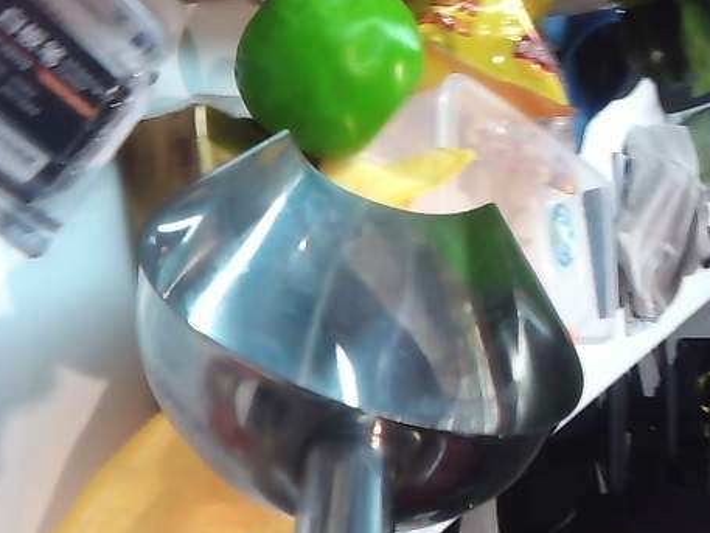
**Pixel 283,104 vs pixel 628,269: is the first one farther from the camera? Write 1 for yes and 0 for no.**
0

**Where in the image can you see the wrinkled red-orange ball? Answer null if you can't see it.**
null

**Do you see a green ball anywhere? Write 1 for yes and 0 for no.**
1

